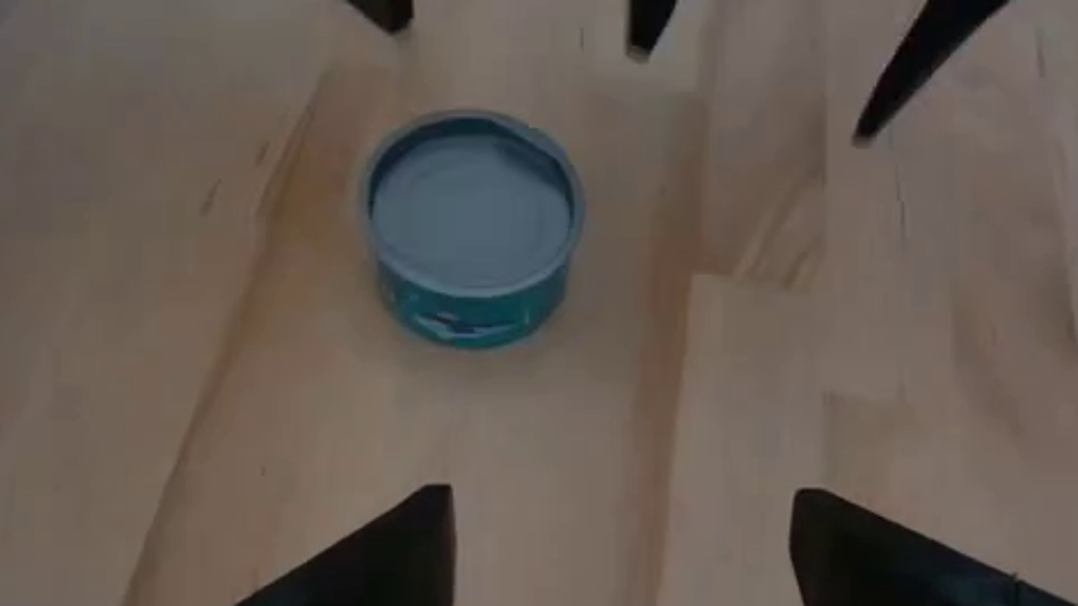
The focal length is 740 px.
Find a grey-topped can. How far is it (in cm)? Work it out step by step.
Pixel: (470, 184)
Endpoints: (472, 110), (472, 346)
Apparent size = 346 - 110 = 236 px
True size ~ 6.9 cm
Depth = focal length * true size / apparent size = 740 * 6.9 / 236 = 21.6 cm
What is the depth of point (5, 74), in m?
0.246
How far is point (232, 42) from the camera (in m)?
0.264
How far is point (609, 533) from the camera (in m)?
0.211
